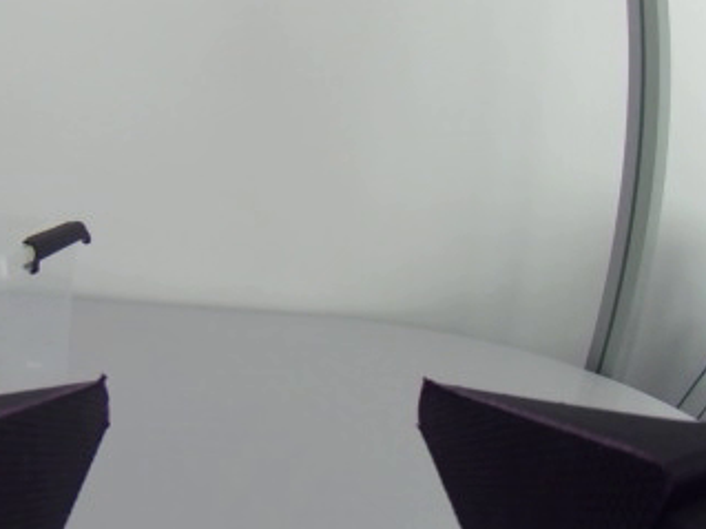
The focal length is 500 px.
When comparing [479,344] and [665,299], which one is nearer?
[479,344]

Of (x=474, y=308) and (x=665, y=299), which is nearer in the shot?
(x=474, y=308)

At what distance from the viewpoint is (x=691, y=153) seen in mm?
922

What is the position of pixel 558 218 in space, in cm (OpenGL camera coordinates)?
(38.5, 8.4, -88.1)

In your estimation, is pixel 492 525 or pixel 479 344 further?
pixel 479 344

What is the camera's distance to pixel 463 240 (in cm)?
85.1

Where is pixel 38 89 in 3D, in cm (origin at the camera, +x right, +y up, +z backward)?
(-49.0, 28.5, -65.4)

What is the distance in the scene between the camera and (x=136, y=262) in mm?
747

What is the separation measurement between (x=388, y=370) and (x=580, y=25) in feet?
2.390

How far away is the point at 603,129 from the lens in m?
0.864

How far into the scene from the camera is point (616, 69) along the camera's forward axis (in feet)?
2.775

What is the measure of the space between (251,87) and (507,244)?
0.509 meters

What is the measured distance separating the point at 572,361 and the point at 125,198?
0.894 metres

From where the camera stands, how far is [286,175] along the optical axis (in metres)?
0.769

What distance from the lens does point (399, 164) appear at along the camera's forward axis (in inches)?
31.50

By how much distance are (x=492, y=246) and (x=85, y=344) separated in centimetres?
66.6

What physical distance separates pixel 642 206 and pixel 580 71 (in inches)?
13.35

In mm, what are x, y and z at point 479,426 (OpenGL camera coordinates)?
(23, -28, -83)

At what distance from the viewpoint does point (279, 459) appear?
0.403 m

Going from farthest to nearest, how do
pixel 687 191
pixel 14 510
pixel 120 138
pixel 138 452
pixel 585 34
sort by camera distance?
1. pixel 687 191
2. pixel 585 34
3. pixel 120 138
4. pixel 138 452
5. pixel 14 510

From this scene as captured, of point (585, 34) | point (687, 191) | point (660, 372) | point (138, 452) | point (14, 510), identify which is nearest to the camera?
point (14, 510)

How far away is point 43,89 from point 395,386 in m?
0.687

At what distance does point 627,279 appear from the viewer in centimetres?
66.1
